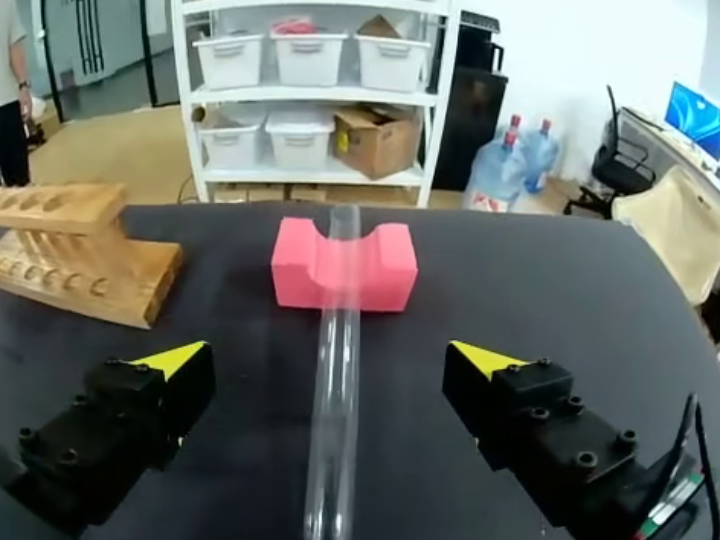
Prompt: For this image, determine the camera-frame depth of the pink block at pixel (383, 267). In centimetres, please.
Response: Roughly 17.9 cm

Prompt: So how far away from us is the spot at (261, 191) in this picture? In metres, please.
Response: Roughly 1.540 m

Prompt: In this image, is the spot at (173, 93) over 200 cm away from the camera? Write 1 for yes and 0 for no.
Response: 1

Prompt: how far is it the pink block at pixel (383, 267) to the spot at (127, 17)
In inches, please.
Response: Roughly 147.9 in

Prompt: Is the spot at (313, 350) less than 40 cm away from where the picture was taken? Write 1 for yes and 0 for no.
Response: 1

